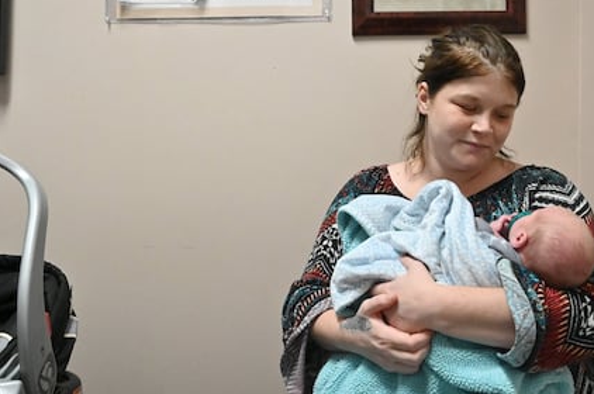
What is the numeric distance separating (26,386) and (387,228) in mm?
600

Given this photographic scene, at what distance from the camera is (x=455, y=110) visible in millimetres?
1055

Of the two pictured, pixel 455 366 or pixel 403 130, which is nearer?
pixel 455 366

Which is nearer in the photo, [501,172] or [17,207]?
[501,172]

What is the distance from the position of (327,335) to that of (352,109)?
67 cm

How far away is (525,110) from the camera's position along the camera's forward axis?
1.44 metres

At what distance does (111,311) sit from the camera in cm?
155

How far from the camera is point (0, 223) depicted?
5.19 ft

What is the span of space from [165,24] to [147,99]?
194mm

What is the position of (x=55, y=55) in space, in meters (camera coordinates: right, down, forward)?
(-0.61, -0.36, 1.56)

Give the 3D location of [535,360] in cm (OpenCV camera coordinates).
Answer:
(34, 23, 84)

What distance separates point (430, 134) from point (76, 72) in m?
0.94

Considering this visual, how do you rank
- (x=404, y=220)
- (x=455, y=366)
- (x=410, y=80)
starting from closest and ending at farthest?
1. (x=455, y=366)
2. (x=404, y=220)
3. (x=410, y=80)

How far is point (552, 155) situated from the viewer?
1436 millimetres

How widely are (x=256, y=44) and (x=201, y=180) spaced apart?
0.37 metres

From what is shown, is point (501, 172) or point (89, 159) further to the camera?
point (89, 159)

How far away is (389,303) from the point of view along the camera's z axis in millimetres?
907

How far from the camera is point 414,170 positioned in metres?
1.20

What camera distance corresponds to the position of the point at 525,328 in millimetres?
828

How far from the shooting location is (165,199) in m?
1.54

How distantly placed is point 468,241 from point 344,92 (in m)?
0.69

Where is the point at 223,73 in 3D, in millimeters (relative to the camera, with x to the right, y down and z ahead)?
(-185, -309, 1515)

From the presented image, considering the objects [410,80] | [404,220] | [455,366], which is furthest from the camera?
[410,80]
